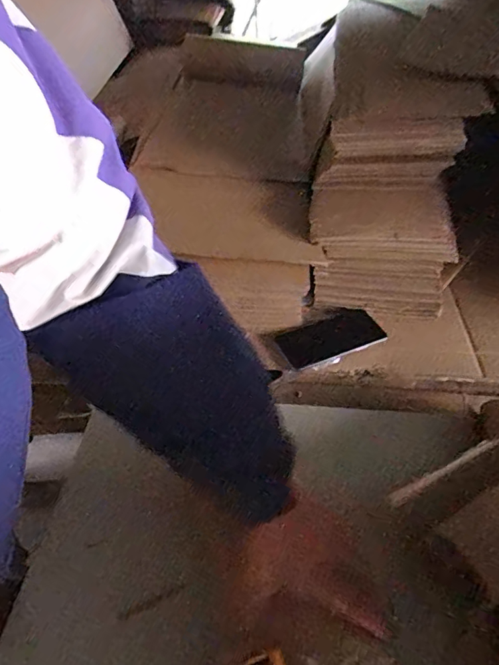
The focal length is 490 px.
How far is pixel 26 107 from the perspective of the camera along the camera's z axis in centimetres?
22.0

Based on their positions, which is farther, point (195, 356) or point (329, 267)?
point (329, 267)

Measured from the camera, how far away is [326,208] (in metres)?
0.81

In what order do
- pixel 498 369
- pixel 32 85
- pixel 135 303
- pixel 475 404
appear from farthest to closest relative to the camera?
pixel 498 369, pixel 475 404, pixel 135 303, pixel 32 85

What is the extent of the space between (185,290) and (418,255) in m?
0.55

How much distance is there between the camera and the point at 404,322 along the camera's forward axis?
31.98 inches

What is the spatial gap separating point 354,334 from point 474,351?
0.19 m

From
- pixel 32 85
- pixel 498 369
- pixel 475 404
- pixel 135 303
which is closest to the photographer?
pixel 32 85

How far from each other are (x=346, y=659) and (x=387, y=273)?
1.896ft

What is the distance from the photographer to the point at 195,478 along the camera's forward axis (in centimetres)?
37.3

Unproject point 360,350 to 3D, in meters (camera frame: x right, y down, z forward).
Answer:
(0.171, 0.028, 0.751)

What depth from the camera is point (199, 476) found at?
37.0cm

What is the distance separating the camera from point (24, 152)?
0.23 meters

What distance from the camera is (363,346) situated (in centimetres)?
75.3

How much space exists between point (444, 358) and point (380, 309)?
129mm

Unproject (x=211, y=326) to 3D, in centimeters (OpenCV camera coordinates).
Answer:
(-2.8, -0.5, 36.1)

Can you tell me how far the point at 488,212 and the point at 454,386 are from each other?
385mm

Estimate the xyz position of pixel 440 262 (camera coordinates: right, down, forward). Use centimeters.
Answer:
(30.7, -11.3, 78.5)

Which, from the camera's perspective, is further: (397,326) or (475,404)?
(397,326)

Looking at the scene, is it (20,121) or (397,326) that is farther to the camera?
(397,326)

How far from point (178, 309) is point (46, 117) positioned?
0.521ft

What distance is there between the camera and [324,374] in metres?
0.74

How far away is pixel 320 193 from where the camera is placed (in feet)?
2.69
